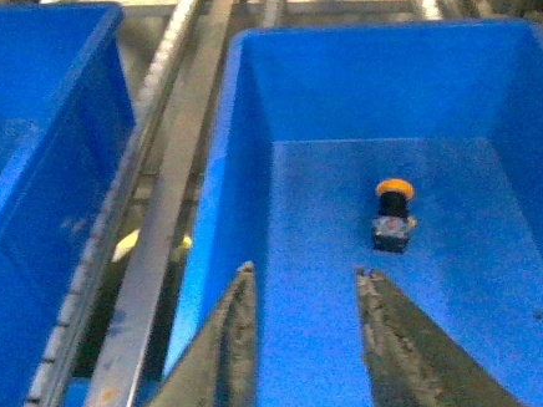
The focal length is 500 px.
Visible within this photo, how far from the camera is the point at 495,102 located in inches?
24.78

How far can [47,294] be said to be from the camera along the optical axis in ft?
1.58

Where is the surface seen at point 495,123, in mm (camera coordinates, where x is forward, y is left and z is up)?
(647, -293, 105)

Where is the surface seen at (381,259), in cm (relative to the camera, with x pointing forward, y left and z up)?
(53.6, -11.7, -5.9)

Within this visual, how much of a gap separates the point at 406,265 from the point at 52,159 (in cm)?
37.4

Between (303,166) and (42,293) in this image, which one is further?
(303,166)

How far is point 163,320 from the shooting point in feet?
1.61

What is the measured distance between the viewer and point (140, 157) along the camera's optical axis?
67.4 centimetres

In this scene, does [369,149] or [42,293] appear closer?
[42,293]

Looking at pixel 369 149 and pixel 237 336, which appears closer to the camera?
pixel 237 336

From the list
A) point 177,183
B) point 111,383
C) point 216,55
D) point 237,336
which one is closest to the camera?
point 237,336

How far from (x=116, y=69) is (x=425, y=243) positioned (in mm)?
432

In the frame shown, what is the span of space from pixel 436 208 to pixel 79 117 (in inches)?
16.40

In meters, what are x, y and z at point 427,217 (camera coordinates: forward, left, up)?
(0.573, -0.179, -0.015)

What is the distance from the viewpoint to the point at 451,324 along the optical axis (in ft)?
1.57

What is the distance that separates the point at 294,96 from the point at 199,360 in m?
0.59

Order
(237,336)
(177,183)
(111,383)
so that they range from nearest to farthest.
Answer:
(237,336) → (111,383) → (177,183)

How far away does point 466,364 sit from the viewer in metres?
0.07

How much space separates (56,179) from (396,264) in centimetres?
35.9

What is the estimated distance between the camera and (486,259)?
0.53 metres

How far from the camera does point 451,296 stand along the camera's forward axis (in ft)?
1.64

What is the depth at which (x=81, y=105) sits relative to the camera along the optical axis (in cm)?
53.5

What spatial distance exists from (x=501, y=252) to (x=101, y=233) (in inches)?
17.60
